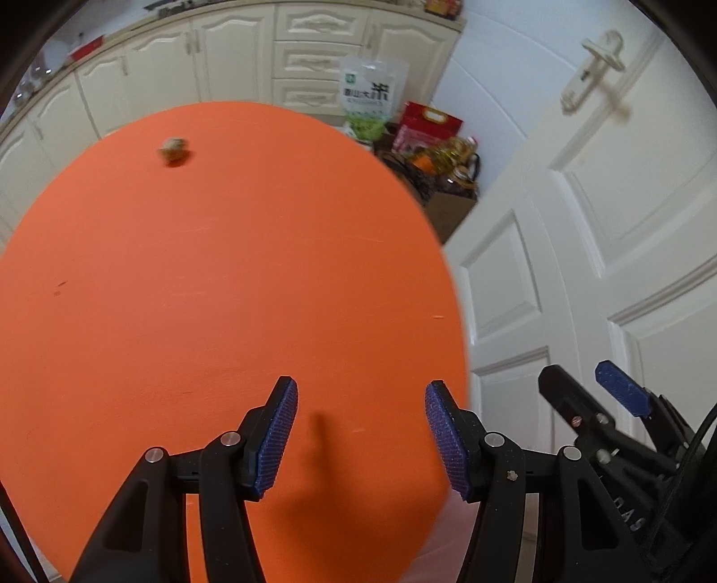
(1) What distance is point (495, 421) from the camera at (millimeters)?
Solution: Around 616 millimeters.
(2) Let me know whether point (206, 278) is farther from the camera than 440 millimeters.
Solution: No.
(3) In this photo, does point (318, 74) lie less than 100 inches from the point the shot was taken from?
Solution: Yes.
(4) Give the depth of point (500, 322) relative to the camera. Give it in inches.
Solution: Around 25.1 inches.
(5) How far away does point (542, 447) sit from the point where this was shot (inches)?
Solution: Around 17.0 inches.
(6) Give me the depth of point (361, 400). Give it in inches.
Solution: Around 7.6 inches.
